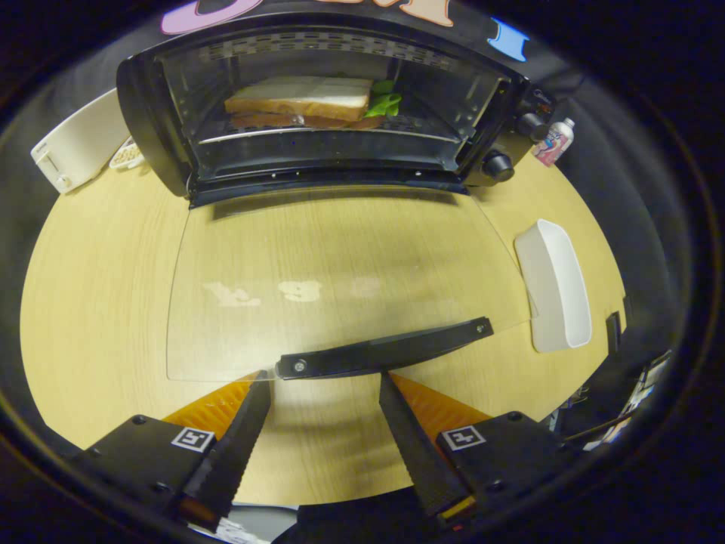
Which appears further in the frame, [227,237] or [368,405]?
[227,237]

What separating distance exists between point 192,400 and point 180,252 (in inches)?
5.35

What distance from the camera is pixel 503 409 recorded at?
14.6cm

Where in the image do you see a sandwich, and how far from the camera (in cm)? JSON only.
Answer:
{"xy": [303, 100], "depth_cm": 13.2}

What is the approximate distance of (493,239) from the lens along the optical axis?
0.798 feet

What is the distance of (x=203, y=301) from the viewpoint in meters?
0.152

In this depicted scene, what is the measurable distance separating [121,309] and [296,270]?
0.161 m

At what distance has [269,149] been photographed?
0.174 m

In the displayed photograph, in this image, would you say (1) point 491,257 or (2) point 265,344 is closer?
(2) point 265,344

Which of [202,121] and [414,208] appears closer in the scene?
[202,121]

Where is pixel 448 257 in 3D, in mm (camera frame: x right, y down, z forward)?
(78, -16, 215)

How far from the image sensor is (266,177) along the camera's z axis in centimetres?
18.3

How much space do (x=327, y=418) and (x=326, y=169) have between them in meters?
0.218

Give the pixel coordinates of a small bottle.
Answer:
(553, 141)

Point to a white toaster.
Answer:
(80, 143)

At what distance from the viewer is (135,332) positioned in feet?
0.406

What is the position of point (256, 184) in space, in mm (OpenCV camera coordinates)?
(-86, -85, 181)

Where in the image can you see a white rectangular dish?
[556, 287]

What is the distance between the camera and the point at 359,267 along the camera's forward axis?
192 mm

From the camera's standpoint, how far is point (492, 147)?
18.1 cm

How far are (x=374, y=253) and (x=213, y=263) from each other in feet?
0.430

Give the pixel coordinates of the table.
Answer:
(91, 302)

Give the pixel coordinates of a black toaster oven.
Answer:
(144, 113)
